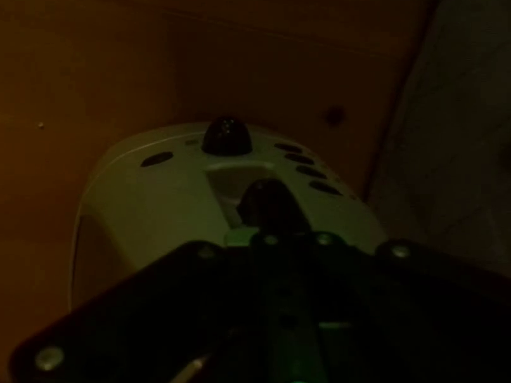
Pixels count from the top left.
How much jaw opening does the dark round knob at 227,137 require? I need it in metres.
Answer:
Approximately 0.024 metres.
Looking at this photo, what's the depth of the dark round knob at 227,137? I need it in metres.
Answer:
Approximately 0.238 metres.
